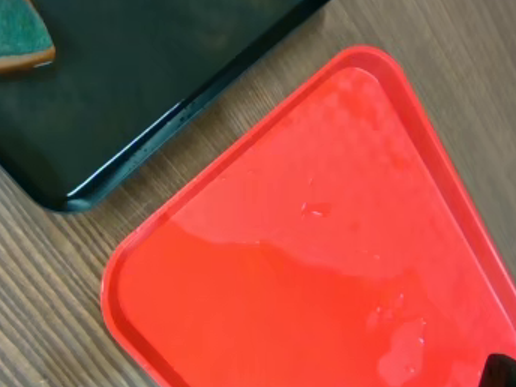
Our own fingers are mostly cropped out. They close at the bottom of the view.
Operator: Between the tray located at column 314, row 306 and the sponge located at column 0, row 41, which lies closer to the gripper fingers?
Robot: sponge
